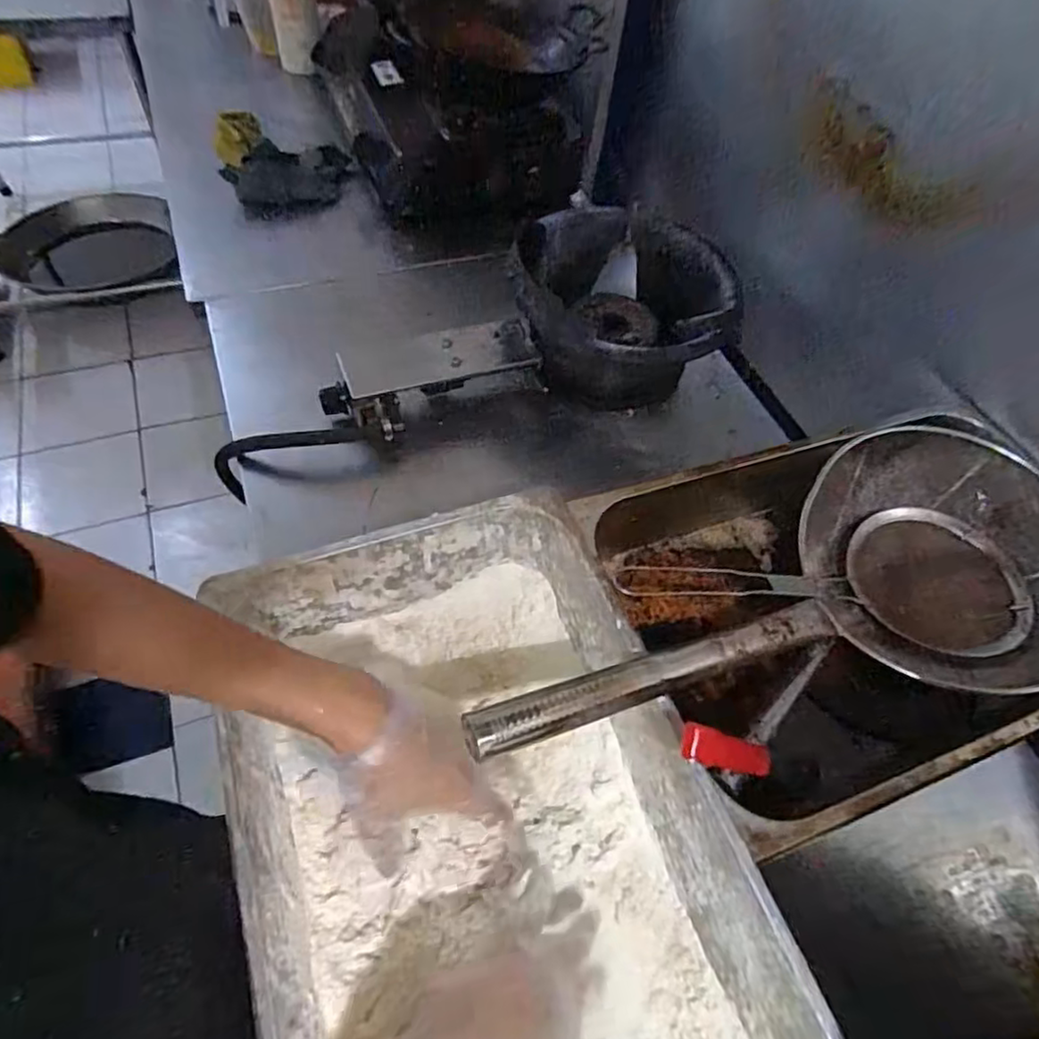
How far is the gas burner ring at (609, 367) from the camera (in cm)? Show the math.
Opposite edges: (516, 306), (743, 306)
Real size ≈ 31.8 cm
Apparent size = 743 - 516 = 227 px
Focal length ≈ 640 px
Depth = focal length × real size / apparent size = 640 × 31.8 / 227 = 89.7 cm
